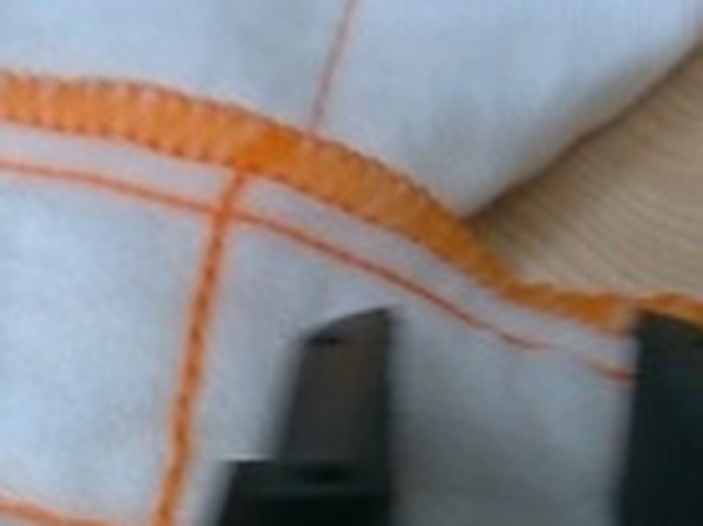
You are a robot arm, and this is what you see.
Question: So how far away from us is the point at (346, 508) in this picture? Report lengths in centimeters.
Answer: 7.3 centimeters

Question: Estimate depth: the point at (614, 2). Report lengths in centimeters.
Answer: 13.5 centimeters

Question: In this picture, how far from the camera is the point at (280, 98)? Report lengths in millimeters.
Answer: 109 millimeters

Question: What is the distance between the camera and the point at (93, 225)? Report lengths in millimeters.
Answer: 97 millimeters

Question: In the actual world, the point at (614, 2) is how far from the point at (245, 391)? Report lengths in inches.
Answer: 2.9 inches

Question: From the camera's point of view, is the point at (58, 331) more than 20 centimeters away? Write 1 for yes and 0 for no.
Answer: 0

